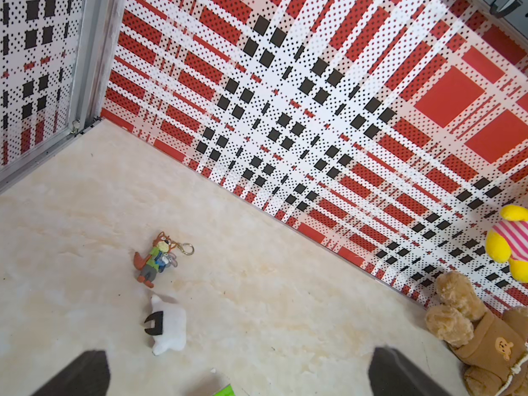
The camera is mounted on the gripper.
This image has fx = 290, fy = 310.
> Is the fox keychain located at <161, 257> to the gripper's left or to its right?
Left
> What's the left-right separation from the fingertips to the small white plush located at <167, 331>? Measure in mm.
78 mm to the left
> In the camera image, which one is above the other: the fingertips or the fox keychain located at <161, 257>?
The fox keychain located at <161, 257>
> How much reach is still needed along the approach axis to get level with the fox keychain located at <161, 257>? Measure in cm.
Approximately 25.4 cm
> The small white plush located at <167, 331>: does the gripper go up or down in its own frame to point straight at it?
Down
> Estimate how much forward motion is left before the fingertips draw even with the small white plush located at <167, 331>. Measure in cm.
Approximately 16.4 cm
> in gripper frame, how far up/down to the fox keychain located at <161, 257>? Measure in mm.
151 mm down
